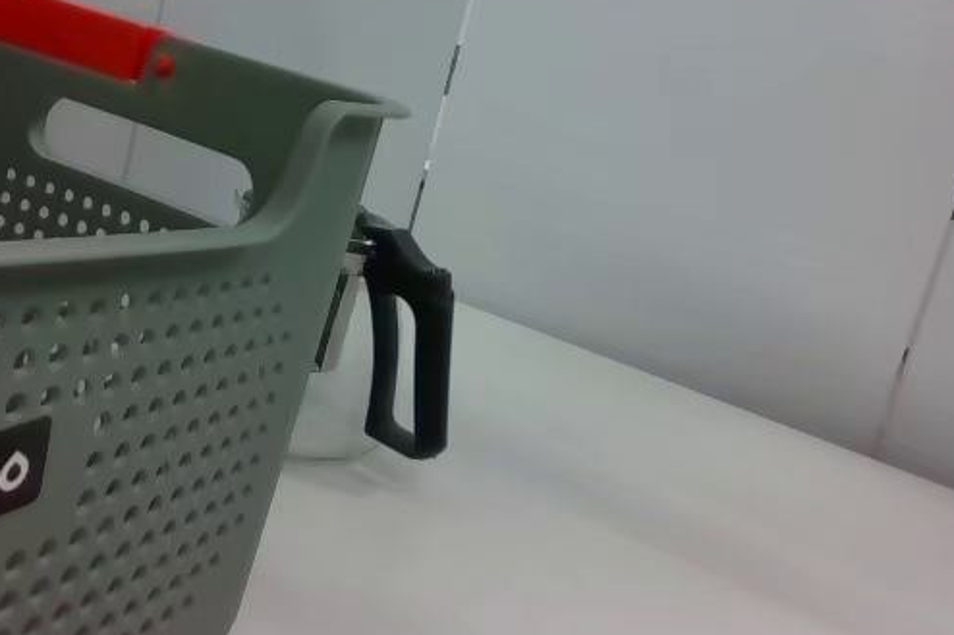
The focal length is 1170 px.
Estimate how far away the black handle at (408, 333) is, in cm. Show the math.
Real size ≈ 10.9 cm
Edges: (405, 231), (412, 459)
Size in pixels = √((412 - 405)² + (459 - 231)²) = 228 px
Depth = focal length × real size / size in pixels = 1170 × 10.9 / 228 = 55.9 cm
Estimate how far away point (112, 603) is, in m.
0.315
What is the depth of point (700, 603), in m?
0.535
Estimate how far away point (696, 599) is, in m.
0.538
